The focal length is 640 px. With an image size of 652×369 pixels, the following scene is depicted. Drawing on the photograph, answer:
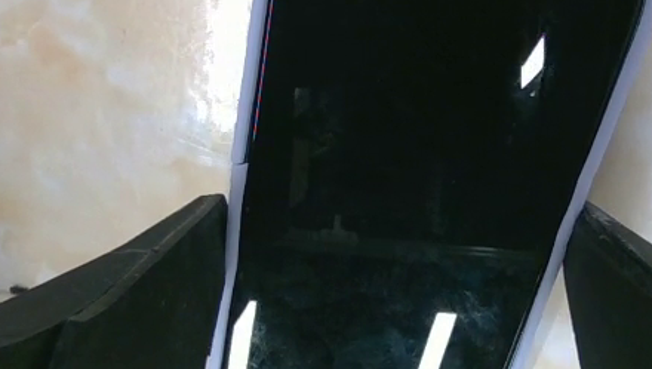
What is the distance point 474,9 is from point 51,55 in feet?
0.379

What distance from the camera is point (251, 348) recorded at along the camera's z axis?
6.22 inches

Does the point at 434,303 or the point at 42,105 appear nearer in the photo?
the point at 434,303

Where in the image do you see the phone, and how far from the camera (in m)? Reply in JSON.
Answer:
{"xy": [420, 120], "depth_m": 0.126}

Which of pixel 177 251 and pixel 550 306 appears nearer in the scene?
pixel 177 251

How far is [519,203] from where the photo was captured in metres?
0.130

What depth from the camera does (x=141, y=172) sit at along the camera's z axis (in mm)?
179

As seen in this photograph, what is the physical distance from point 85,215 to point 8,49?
5.0cm

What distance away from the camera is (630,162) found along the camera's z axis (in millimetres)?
138

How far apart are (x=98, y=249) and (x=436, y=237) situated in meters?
0.107

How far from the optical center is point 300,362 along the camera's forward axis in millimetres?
158

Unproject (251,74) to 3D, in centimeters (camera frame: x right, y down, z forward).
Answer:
(-1.5, -2.2, 12.9)

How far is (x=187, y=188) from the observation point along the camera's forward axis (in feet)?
0.581

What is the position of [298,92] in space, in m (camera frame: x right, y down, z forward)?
(-0.005, -0.018, 0.128)

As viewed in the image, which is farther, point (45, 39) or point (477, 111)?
point (45, 39)

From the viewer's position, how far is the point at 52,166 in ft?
0.616

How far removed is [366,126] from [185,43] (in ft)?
0.189

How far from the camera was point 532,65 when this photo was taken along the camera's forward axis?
0.385 feet
